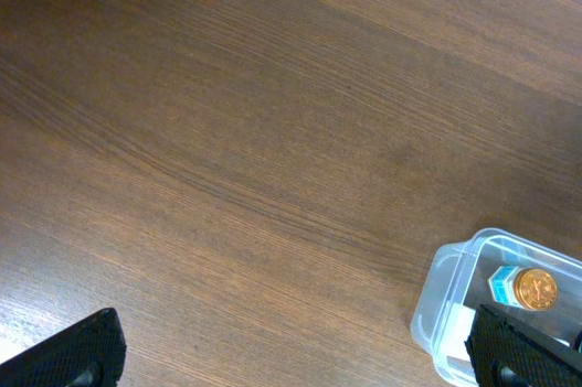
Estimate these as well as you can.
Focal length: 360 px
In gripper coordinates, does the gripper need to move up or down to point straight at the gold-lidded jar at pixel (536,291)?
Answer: It's down.
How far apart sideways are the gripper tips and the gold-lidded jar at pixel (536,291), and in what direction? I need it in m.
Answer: I'd say 0.225 m right.
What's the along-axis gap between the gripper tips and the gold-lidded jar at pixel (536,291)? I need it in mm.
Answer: Roughly 196 mm ahead of the tips.
